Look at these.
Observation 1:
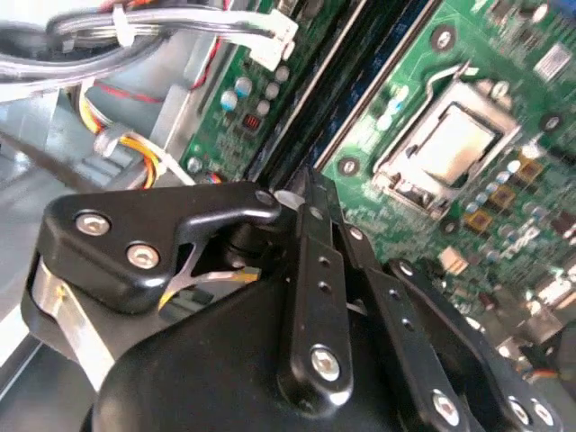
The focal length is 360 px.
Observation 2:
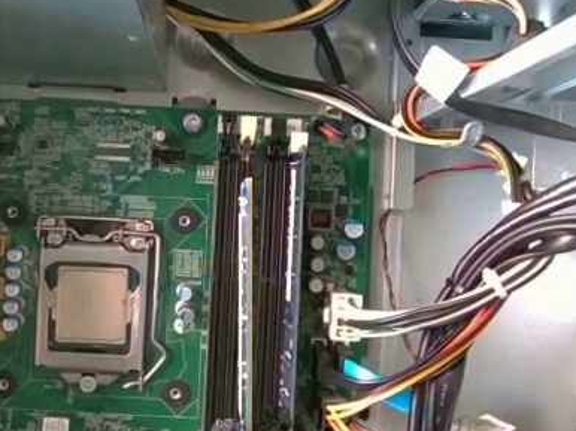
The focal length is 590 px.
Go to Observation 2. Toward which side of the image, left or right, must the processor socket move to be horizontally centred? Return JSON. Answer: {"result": "right"}
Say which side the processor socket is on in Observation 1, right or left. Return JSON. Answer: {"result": "right"}
